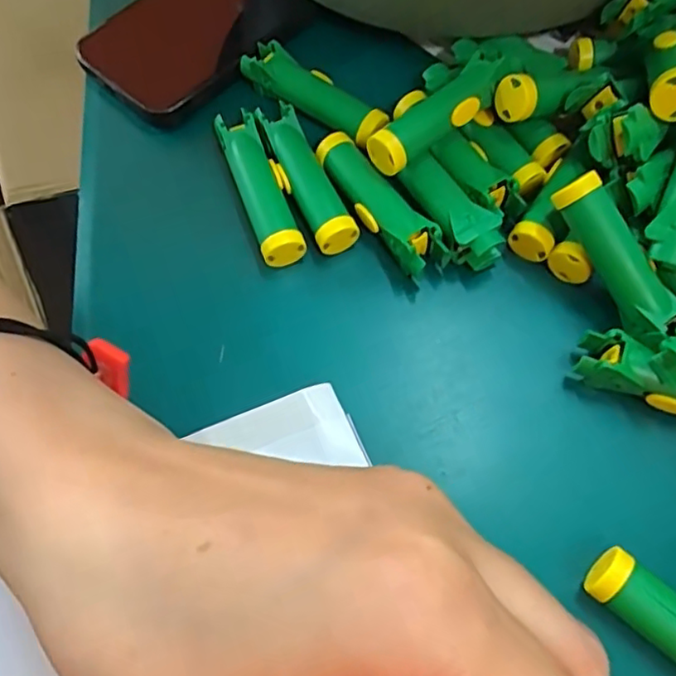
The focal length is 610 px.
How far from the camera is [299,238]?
270mm

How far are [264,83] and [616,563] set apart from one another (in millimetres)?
266

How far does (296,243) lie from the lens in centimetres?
26.9

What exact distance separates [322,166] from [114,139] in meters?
0.108

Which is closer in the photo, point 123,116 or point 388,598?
point 388,598

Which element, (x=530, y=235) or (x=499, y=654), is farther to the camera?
(x=530, y=235)

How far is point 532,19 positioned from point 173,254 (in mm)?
208

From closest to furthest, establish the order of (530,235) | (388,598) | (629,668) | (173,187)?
(388,598) < (629,668) < (530,235) < (173,187)

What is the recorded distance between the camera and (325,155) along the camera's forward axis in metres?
0.290

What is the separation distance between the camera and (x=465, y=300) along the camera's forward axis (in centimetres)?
27.4

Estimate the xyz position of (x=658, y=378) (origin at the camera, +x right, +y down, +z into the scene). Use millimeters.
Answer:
(124, 16, 239)

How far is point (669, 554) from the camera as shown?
24.5 cm

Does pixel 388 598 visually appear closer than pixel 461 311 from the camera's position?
Yes

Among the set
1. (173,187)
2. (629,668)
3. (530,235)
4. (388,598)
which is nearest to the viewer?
(388,598)

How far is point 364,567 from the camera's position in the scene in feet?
0.345

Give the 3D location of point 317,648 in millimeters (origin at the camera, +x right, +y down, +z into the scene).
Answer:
(-3, 51, 101)

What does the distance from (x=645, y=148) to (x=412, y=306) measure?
0.375 feet

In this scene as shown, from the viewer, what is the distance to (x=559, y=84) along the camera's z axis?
0.915 ft

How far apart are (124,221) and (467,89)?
170 mm

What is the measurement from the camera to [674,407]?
0.788 feet

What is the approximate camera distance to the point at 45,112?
2.583 ft

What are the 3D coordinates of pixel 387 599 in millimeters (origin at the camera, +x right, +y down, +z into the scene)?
(8, 44, 102)

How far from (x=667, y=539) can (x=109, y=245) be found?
0.272 meters
